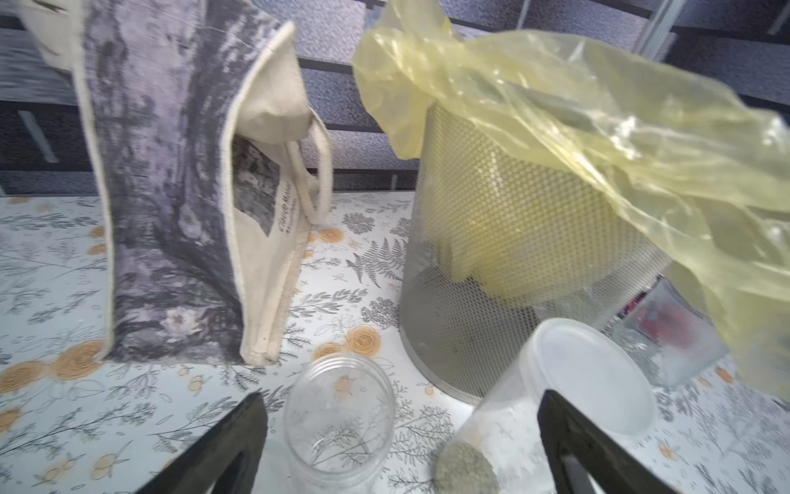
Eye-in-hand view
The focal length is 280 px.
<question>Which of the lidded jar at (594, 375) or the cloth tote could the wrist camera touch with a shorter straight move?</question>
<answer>the lidded jar</answer>
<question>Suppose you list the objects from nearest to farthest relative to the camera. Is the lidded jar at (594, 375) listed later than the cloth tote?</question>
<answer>no</answer>
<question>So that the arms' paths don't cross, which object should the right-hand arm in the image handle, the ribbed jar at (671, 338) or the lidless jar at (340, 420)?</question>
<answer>the ribbed jar</answer>
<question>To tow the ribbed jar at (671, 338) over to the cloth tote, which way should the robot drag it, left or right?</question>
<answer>left</answer>
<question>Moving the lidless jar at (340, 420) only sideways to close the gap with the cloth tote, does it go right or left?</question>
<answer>left</answer>
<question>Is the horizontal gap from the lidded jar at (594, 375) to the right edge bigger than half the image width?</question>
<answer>no</answer>
